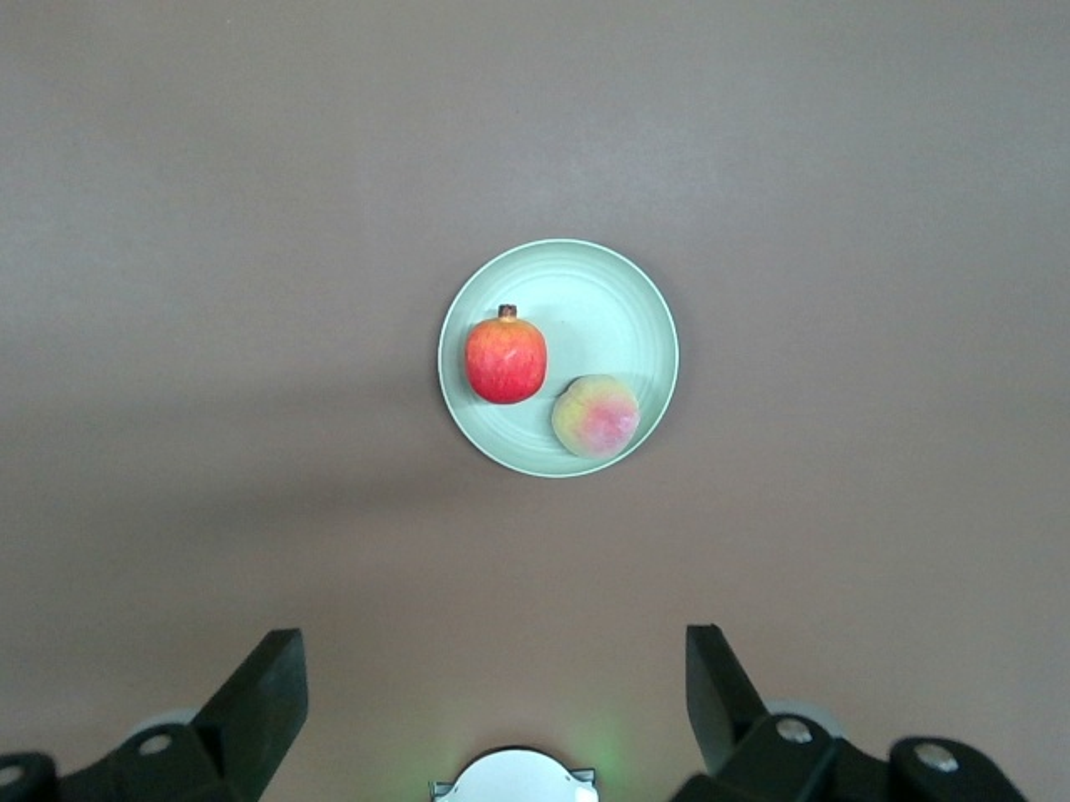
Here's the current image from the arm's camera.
If someone claimed the plate at <604, 318> is smaller than the fruit at <507, 346>, would they be in error? -> Yes
A slot cut to match the width of the plate at <604, 318> is used for the fruit at <507, 346>. Is the slot too wide or too narrow for it? -> Too wide
